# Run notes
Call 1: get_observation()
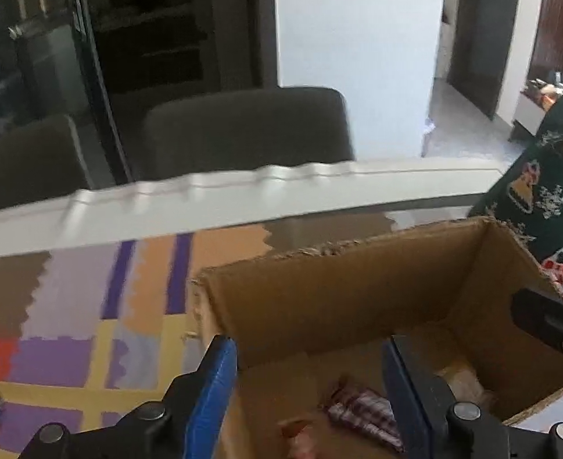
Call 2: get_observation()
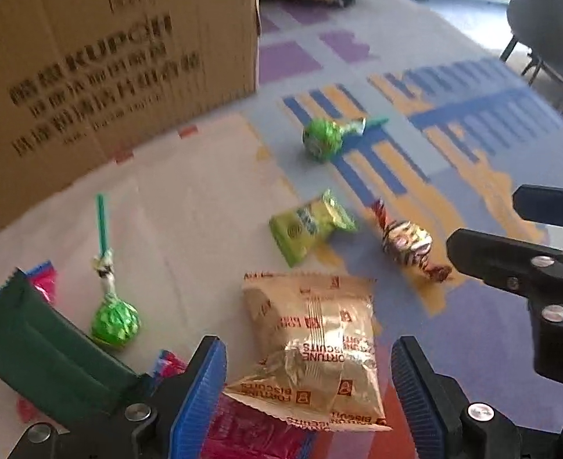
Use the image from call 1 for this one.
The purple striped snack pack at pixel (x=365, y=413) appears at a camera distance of 26.2 cm.
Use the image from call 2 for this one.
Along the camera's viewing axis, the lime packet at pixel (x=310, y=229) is 18.7 cm out.
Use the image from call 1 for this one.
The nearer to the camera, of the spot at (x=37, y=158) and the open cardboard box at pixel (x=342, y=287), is the open cardboard box at pixel (x=342, y=287).
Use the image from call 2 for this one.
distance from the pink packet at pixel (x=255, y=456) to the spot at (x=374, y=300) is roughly 9.9 cm
